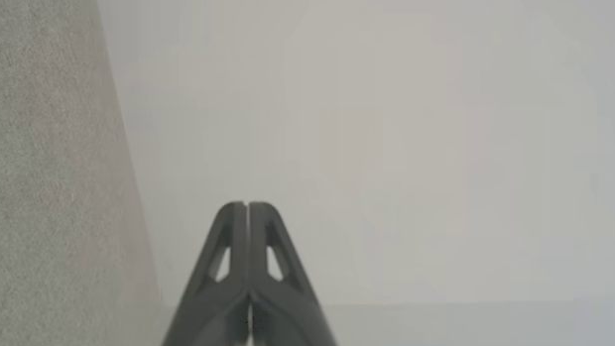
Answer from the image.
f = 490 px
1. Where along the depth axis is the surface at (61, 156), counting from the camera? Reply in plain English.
The image puts the surface at (61, 156) at a depth of 11.1 in.
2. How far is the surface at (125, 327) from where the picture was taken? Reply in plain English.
The image puts the surface at (125, 327) at a depth of 16.1 in.
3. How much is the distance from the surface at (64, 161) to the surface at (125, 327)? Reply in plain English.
The vector from the surface at (64, 161) to the surface at (125, 327) has a length of 7.3 in.
